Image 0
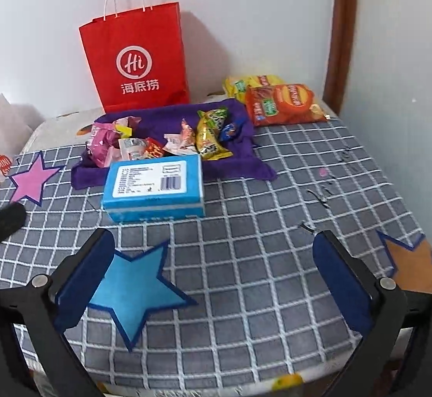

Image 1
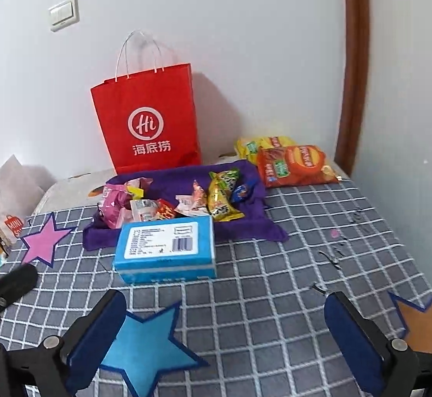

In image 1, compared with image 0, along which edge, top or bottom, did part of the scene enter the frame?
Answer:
Top.
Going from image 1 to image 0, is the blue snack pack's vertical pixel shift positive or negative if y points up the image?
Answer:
Positive.
